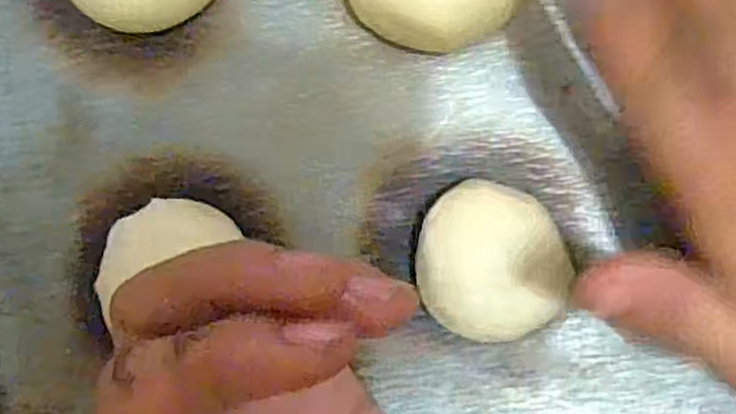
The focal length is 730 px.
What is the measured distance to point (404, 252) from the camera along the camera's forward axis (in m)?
0.290

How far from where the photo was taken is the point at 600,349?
0.953 ft

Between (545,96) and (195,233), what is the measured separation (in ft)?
0.478

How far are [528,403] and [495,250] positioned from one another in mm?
66

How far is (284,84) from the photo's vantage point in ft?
0.953

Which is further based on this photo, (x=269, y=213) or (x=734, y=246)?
(x=269, y=213)

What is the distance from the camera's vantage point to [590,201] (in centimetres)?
29.0

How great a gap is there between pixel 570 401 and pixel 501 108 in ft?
0.382

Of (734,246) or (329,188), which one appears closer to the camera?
(734,246)

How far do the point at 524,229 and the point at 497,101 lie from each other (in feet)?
0.173

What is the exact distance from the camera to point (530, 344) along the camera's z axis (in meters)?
0.287

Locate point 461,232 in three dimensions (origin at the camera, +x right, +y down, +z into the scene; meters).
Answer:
(0.034, 0.009, 0.268)

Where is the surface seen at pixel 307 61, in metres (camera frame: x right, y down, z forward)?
(-0.024, -0.058, 0.291)

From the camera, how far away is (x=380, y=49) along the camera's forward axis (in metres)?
0.291

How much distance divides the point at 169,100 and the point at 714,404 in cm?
24.2

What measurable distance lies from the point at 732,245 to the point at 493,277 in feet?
0.257

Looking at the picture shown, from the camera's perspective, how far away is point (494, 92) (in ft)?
0.947

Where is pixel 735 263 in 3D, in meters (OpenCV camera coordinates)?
(0.109, 0.016, 0.223)

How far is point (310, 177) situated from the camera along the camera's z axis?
11.43 inches

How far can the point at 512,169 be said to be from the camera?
290 millimetres
